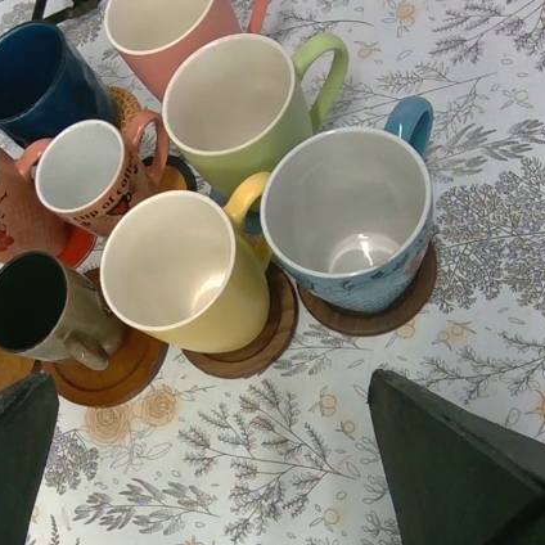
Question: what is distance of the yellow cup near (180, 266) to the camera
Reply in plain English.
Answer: Somewhere near 14.3 inches.

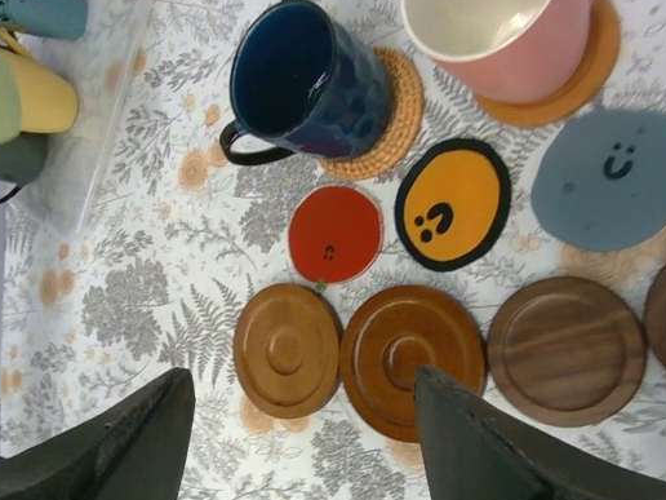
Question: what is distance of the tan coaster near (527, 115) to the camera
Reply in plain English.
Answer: Somewhere near 13.7 inches.

